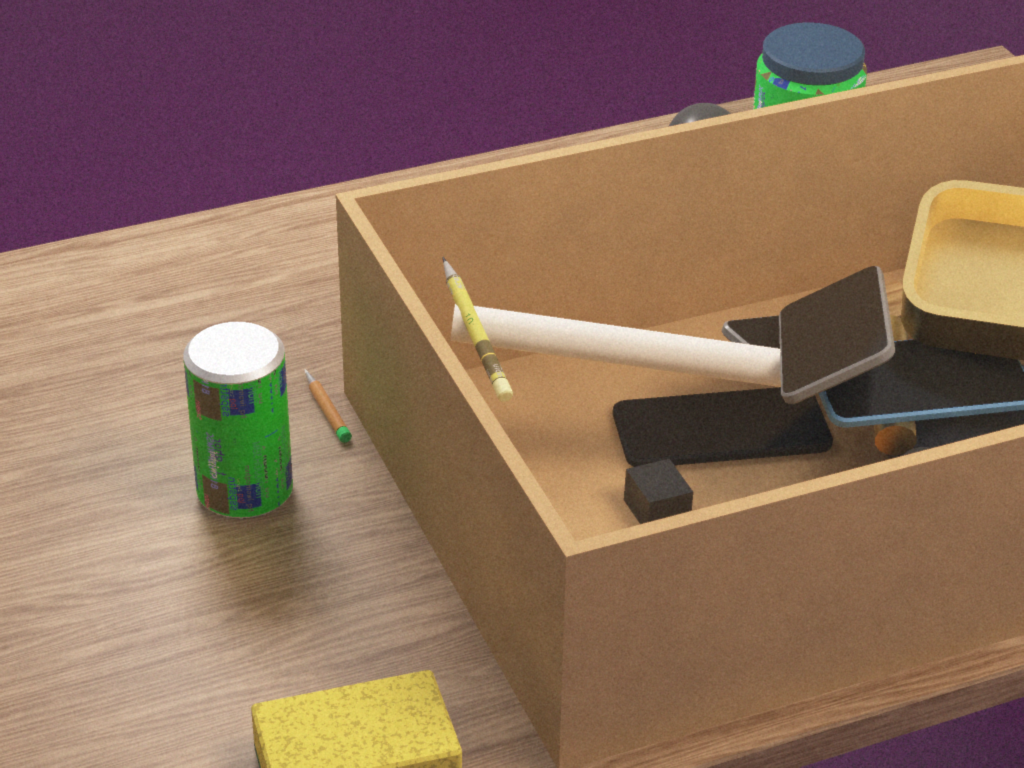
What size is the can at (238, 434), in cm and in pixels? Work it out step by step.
True size ≈ 13.3 cm
Endpoints: (232, 322), (244, 518)
Size in pixels = √((244 − 232)² + (518 − 322)²) = 196 px
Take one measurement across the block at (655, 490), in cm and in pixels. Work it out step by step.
True size ≈ 4.5 cm
Endpoints: (624, 498), (686, 483)
Size in pixels = √((686 − 624)² + (498 − 483)²) = 64 px
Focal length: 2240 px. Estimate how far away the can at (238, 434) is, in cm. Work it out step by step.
Distance = focal length × true size ÷ size in pixels = 2240 × 13.3 ÷ 196 = 152.0 cm
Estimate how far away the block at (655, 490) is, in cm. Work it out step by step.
Distance = focal length × true size ÷ size in pixels = 2240 × 4.5 ÷ 64 = 157.5 cm
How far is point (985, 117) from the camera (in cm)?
169.8
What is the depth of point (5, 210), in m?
3.134
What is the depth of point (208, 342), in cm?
146.6
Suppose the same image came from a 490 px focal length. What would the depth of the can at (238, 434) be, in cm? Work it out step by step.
Distance = focal length × true size ÷ size in pixels = 490 × 13.3 ÷ 196 = 33.2 cm
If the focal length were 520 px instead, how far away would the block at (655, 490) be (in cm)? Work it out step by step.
Distance = focal length × true size ÷ size in pixels = 520 × 4.5 ÷ 64 = 36.6 cm
